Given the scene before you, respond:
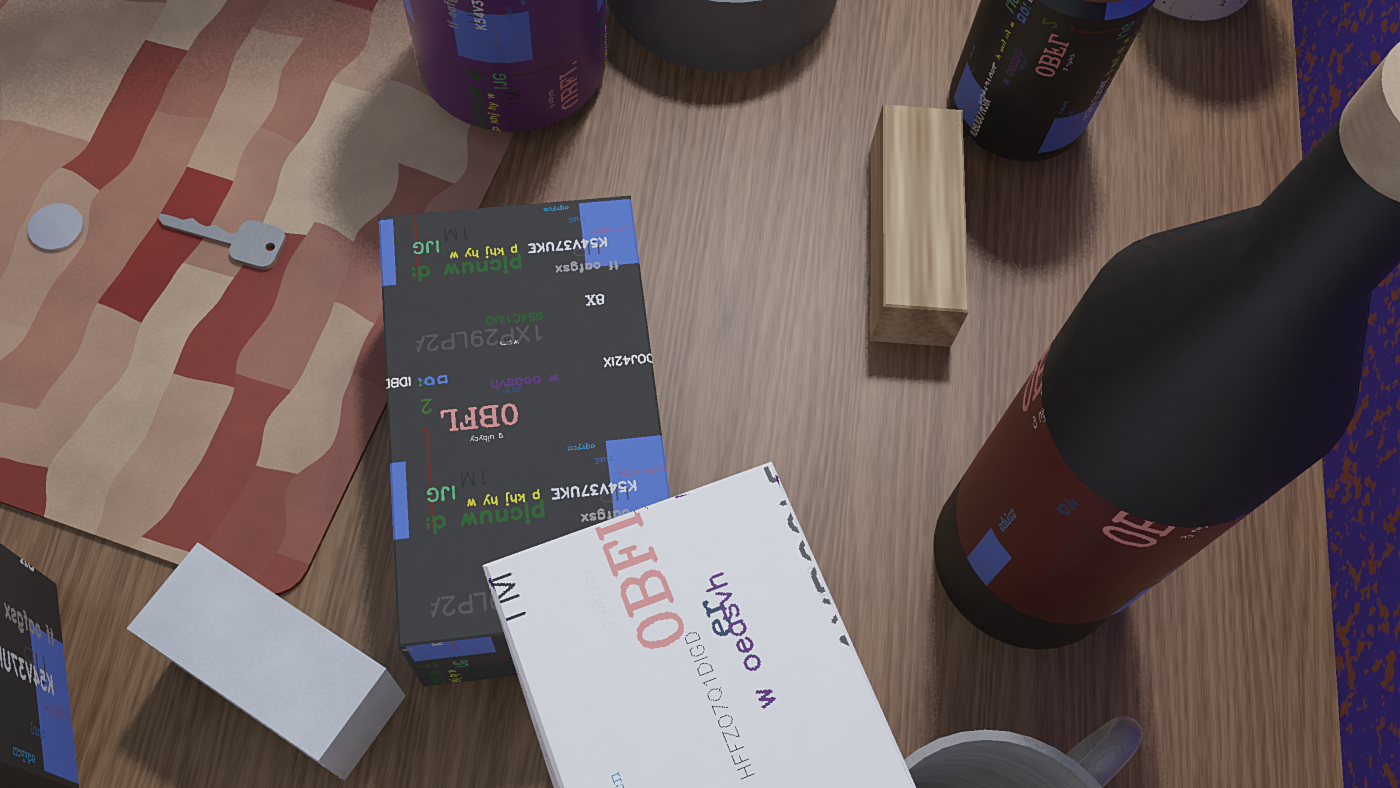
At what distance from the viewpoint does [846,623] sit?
52.3cm

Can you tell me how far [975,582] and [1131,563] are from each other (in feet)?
0.284

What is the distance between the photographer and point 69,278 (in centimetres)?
56.0

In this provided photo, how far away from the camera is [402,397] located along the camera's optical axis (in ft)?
1.568

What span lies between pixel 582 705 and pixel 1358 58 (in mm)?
490

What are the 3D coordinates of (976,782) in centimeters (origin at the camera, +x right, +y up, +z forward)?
(9.7, -13.6, 48.1)

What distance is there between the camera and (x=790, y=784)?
23.8 cm

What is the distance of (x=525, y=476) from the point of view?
0.469 meters

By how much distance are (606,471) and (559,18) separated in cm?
18.7

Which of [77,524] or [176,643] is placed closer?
[176,643]

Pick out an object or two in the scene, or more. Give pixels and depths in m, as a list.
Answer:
- box (508, 406): 0.479 m
- block (917, 226): 0.557 m

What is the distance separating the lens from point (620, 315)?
0.495 meters

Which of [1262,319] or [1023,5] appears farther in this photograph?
[1023,5]

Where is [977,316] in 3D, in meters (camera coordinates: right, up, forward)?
(0.117, 0.033, 0.579)

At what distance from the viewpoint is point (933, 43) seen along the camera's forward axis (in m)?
0.635

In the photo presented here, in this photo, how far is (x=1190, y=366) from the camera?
33.6 cm

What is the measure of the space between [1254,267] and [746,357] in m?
0.273

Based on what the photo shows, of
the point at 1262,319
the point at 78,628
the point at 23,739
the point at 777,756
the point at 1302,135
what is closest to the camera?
the point at 777,756
